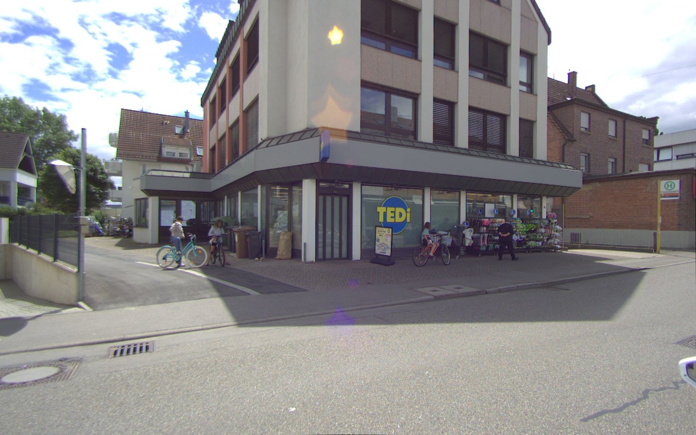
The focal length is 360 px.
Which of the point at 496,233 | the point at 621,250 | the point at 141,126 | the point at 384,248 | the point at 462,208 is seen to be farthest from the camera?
the point at 141,126

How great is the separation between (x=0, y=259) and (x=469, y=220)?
62.9ft

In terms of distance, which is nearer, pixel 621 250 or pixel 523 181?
pixel 523 181

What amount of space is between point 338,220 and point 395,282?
368 centimetres

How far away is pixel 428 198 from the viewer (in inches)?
543

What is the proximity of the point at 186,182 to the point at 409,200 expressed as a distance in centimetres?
1357

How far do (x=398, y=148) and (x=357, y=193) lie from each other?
1.97m

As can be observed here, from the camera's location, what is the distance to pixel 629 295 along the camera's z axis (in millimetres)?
7812

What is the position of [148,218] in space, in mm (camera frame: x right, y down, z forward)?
(-11127, -115, 19672)

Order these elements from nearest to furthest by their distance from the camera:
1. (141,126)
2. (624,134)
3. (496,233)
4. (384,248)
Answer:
(384,248), (496,233), (624,134), (141,126)

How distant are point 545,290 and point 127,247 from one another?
689 inches

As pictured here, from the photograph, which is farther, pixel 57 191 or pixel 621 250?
pixel 57 191

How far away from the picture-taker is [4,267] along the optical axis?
575 inches

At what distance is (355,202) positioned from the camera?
12.0m

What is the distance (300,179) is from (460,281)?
5.63 meters

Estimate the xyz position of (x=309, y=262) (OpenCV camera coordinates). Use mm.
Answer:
(-1240, 1248, 10857)

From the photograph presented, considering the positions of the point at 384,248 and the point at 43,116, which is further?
the point at 43,116

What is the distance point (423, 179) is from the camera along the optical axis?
12634 mm

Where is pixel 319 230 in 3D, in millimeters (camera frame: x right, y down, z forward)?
(-1023, 321, 11531)

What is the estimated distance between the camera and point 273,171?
11770 millimetres

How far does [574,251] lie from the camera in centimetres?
1598

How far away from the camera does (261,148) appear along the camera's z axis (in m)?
11.9

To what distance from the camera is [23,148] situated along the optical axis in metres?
44.1
